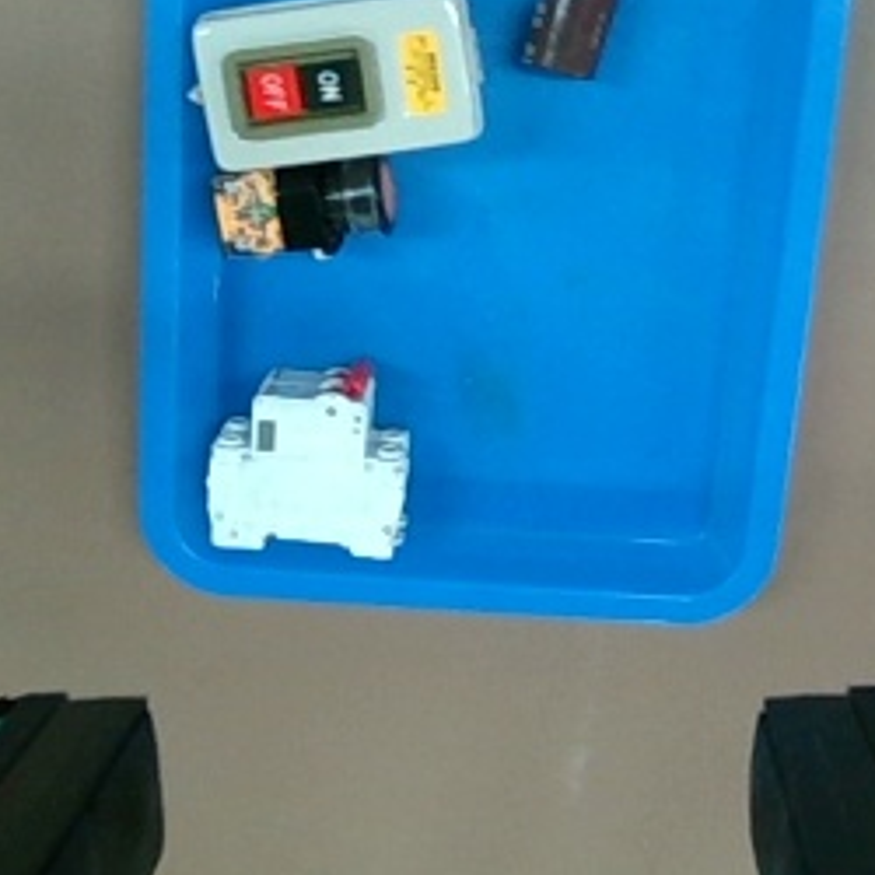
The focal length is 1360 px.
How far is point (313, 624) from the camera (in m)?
0.603
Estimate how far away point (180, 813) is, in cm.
62.5
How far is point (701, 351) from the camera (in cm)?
57.5
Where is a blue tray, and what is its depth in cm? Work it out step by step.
Position in the image: (582, 309)
Edges: (146, 168), (820, 224)
Apparent span = √((820 − 146)² + (224 − 168)²) = 676 px
True span ≈ 26.2 cm
Distance = focal length × true span / apparent span = 1360 × 26.2 / 676 = 52.7 cm
